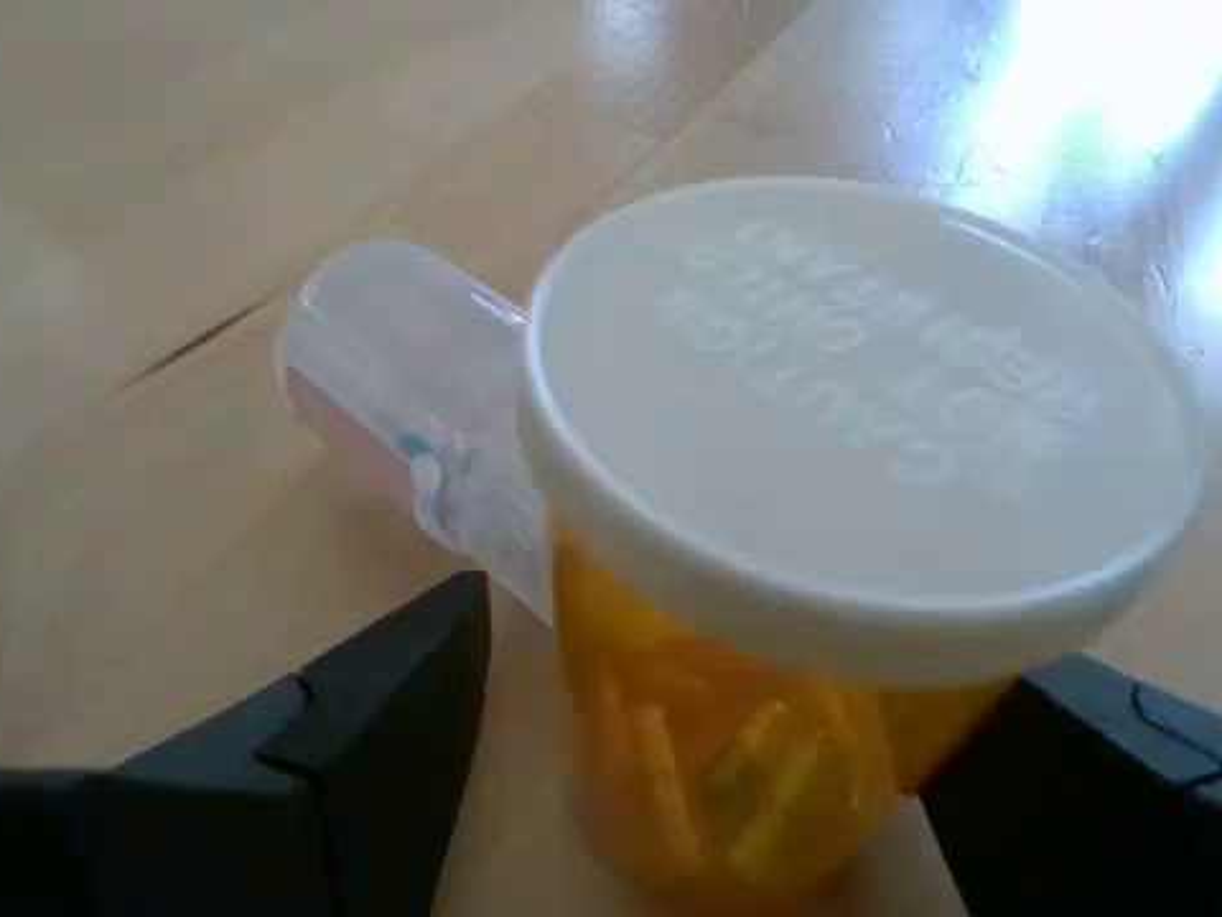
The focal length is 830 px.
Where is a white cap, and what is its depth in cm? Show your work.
Pixel: (859, 424)
Edge pixels: (529, 335), (1183, 529)
Size in the image = √((1183 - 529)² + (529 - 335)²) = 682 px
True size ≈ 4.8 cm
Depth = focal length · true size / size in the image = 830 · 4.8 / 682 = 5.8 cm
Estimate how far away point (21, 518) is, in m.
0.133
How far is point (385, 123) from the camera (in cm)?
24.7
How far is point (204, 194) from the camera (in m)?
0.210
